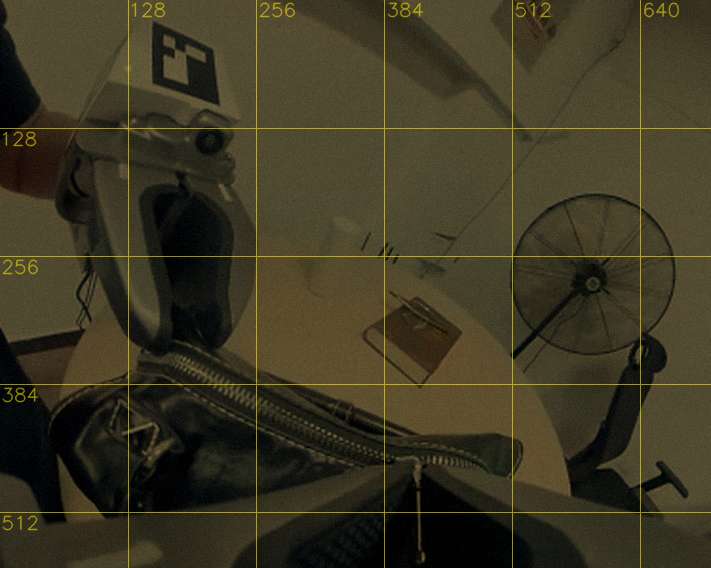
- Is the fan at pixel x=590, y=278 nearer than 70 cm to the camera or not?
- no
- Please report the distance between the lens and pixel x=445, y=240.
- 178.7 cm
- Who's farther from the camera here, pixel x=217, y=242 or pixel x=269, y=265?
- pixel x=269, y=265
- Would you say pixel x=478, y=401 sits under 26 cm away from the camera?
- no
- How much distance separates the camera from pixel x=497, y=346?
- 78.4 cm
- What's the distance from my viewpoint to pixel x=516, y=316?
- 160.1 cm
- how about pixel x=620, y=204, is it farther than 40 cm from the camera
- yes
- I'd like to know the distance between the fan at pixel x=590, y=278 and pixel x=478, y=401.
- 92.7 cm
